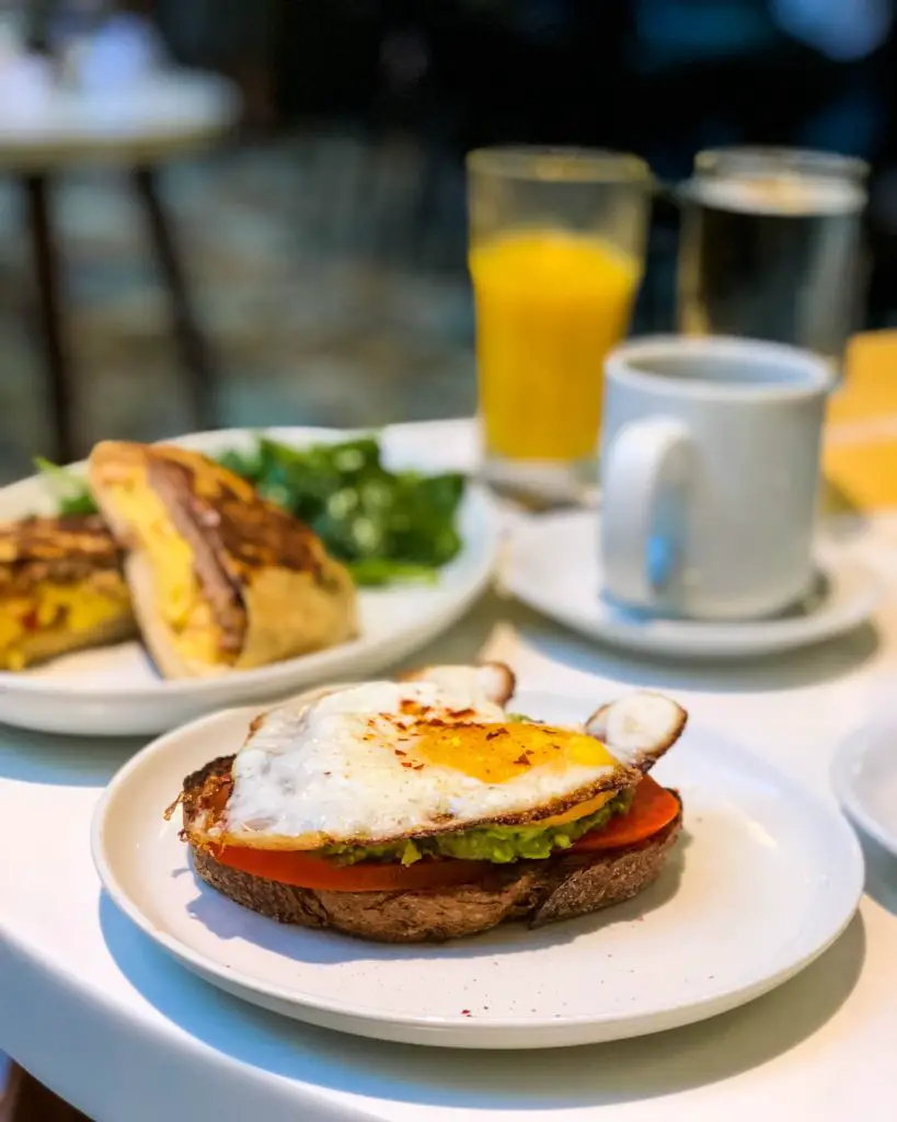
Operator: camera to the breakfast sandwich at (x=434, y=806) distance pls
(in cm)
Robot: Depth: 51.3 cm.
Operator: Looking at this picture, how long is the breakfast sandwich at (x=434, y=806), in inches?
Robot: 5.3 in, roughly.
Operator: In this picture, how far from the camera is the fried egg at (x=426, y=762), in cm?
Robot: The camera is 52.6 cm from the fried egg at (x=426, y=762).
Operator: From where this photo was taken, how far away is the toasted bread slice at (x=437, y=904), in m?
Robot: Around 0.516 m.
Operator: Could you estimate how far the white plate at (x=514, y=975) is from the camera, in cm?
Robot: The white plate at (x=514, y=975) sits about 51.3 cm away.
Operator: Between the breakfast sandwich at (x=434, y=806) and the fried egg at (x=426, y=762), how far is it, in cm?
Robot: Looks like 1.7 cm.
